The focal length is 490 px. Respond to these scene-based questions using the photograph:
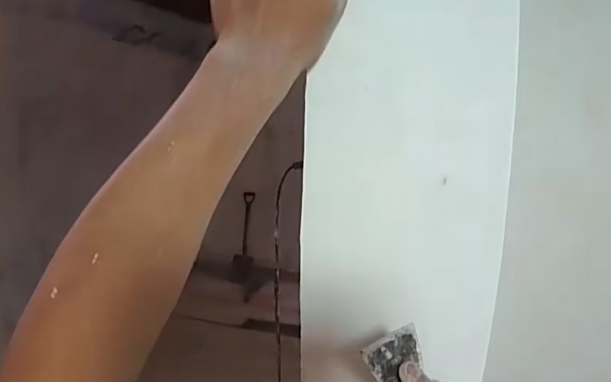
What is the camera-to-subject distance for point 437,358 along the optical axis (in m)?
0.362

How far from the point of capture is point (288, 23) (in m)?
0.303

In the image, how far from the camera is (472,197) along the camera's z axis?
0.345 meters

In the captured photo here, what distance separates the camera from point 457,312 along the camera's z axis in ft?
1.166

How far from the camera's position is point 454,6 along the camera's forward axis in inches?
12.85

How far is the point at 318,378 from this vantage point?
398 mm

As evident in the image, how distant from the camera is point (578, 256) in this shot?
1.895 ft
